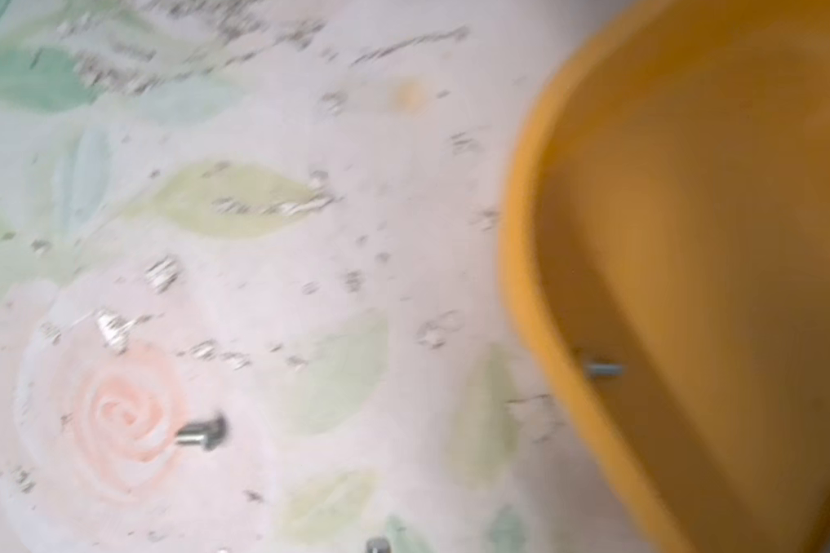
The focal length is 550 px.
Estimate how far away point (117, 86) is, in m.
0.187
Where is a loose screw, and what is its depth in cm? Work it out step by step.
Location: (204, 434)
Edges: (172, 443), (228, 427)
Size in the image = √((228 − 172)² + (443 − 427)²) = 58 px
Real size ≈ 1.9 cm
Depth = focal length × real size ÷ size in the image = 550 × 1.9 ÷ 58 = 18.0 cm
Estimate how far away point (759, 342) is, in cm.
18.2
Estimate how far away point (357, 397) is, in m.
0.182
